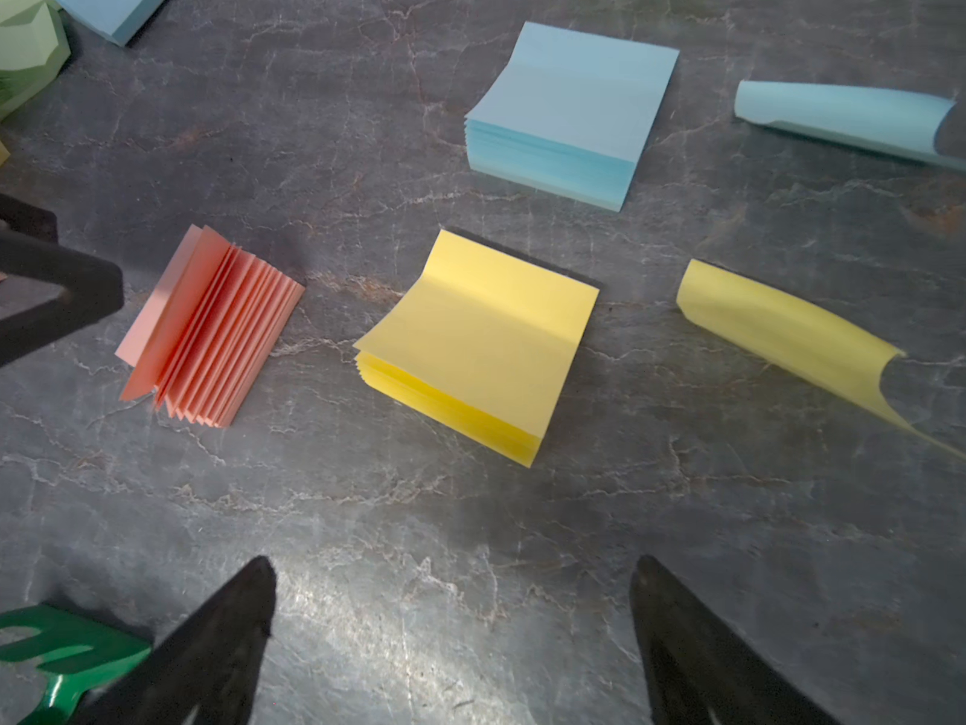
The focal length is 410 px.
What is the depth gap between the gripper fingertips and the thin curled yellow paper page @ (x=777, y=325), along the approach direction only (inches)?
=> 3.4 inches
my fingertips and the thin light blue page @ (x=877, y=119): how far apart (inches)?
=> 9.5 inches
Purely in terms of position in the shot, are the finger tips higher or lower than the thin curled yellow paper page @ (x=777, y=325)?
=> lower
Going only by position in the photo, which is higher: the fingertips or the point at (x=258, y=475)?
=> the point at (x=258, y=475)
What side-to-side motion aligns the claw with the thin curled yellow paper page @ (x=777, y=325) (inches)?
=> right 5.1 inches
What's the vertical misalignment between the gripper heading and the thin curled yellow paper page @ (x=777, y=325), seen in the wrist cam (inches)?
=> up 1.0 inches
